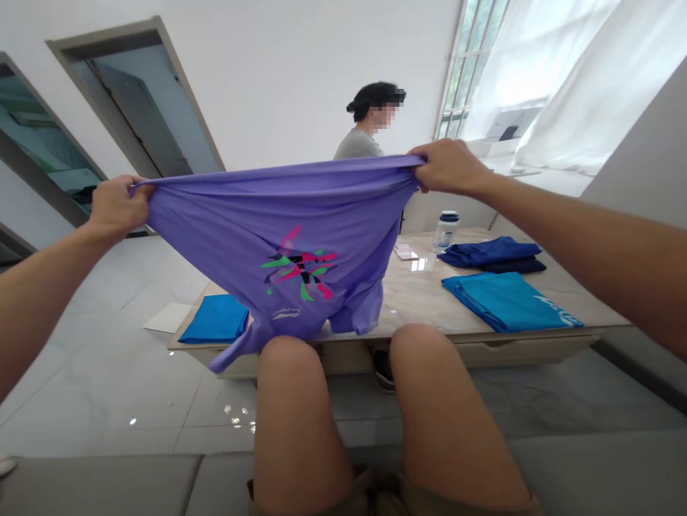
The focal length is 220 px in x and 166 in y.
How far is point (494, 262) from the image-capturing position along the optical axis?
0.903 meters

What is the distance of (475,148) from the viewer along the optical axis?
6.596 ft

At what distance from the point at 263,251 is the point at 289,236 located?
0.066 m

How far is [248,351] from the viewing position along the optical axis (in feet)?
1.566

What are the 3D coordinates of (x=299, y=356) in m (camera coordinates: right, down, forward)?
(-0.082, 0.234, 0.391)

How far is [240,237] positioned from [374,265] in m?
0.313

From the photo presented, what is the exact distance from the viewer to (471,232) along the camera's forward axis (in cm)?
116.0

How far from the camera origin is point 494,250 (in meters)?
0.927

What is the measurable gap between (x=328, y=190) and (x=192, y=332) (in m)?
0.684

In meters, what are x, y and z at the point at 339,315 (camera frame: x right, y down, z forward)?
(-0.018, 0.217, 0.640)

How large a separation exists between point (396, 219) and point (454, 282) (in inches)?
19.54

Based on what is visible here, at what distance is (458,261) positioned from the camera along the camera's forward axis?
3.127 feet

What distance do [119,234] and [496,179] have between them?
47.1cm

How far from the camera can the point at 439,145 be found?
0.336m

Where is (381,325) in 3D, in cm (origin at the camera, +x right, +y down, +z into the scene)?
(10.6, 26.7, 69.9)

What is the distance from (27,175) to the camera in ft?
5.956

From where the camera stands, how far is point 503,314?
0.678 metres
